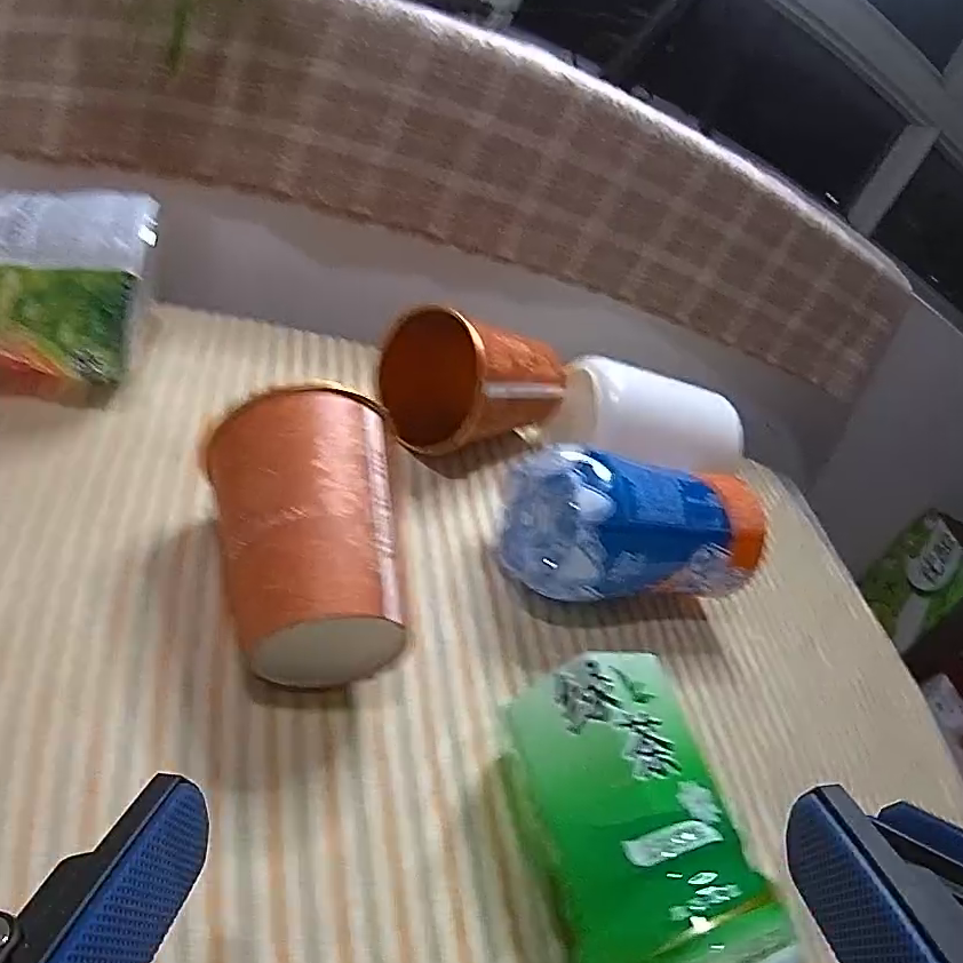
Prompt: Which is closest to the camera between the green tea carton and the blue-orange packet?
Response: The green tea carton.

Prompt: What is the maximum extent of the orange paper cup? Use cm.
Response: Approx. 10.2 cm.

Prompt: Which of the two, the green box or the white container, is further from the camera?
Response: The white container.

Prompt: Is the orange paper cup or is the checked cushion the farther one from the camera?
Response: The checked cushion.

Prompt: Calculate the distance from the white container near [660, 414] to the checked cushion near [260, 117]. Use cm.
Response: Approx. 27.9 cm.

